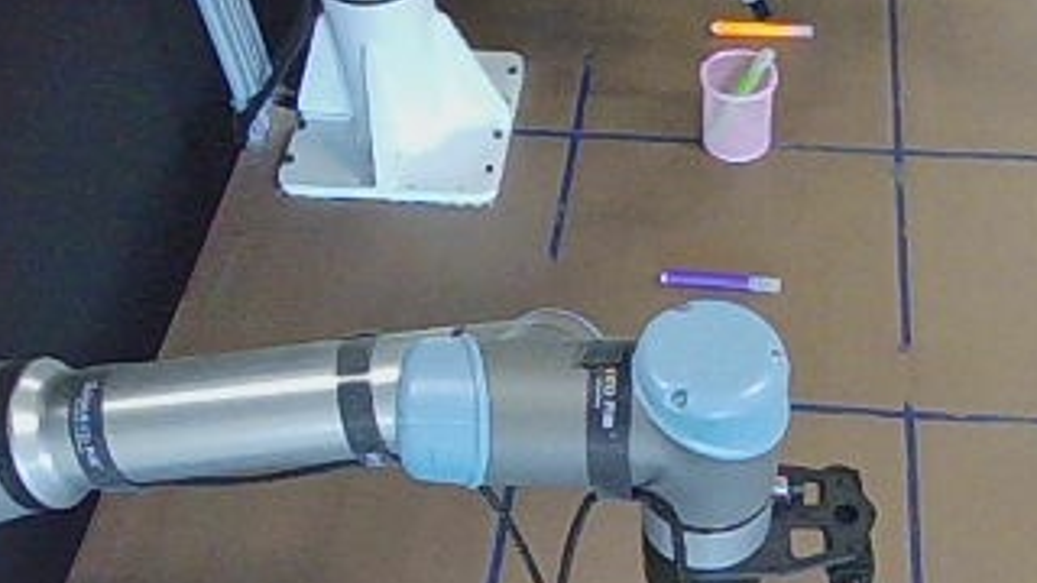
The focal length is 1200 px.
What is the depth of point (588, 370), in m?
0.586
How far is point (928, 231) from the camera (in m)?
1.394
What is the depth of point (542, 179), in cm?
143.9
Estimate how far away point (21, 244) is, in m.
1.162
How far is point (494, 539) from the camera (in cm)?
115.3
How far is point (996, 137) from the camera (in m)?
1.480
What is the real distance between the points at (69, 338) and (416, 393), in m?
0.875
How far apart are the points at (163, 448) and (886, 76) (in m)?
1.113
